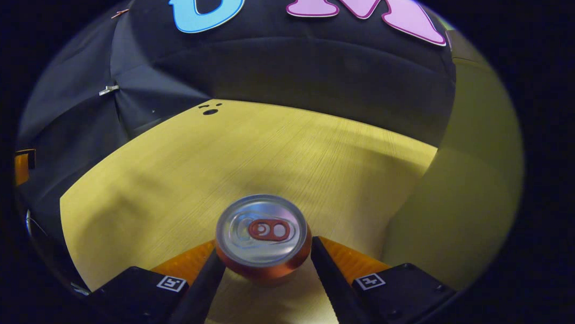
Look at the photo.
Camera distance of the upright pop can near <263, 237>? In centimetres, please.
8.7 centimetres.
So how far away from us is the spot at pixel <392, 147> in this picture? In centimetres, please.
35.6 centimetres or so.
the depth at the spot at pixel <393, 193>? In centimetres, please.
I'd say 24.6 centimetres.
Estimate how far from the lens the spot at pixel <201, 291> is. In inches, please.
Estimated at 2.3 inches.
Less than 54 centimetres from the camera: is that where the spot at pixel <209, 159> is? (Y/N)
Y
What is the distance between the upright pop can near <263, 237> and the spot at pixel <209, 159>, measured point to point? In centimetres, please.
Looks like 26.6 centimetres.
